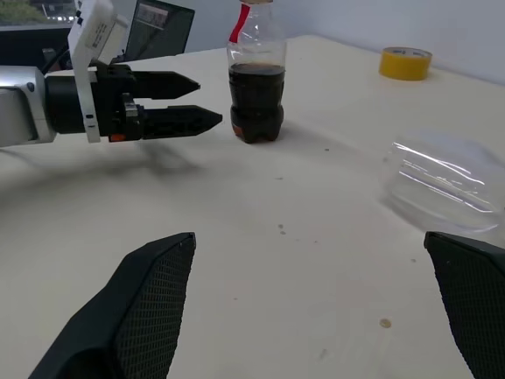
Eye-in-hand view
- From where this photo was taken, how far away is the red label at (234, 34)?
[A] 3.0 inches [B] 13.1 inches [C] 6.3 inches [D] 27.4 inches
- B
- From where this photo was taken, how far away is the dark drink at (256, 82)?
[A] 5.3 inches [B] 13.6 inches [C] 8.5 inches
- B
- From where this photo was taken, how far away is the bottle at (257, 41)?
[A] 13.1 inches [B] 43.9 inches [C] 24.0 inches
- A
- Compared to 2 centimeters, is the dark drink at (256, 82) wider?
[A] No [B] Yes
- B
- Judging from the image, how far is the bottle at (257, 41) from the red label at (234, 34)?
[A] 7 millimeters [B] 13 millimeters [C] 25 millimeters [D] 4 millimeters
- C
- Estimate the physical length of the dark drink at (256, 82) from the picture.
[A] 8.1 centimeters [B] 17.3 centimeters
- A
